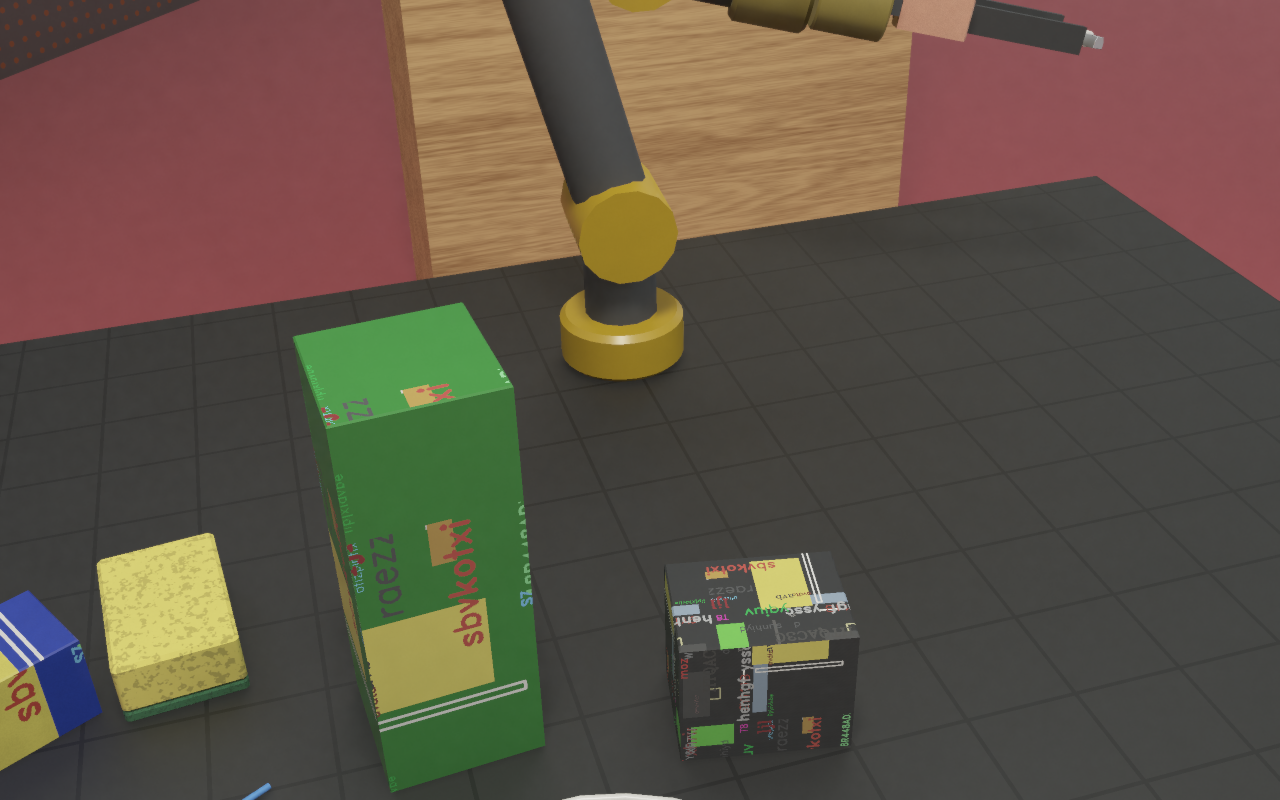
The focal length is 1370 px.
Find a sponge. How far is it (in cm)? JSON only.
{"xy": [169, 627], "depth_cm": 67.1}
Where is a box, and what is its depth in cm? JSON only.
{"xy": [427, 537], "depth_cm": 55.9}
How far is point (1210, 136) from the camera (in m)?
2.943
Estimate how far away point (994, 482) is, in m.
0.811
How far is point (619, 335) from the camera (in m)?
0.899
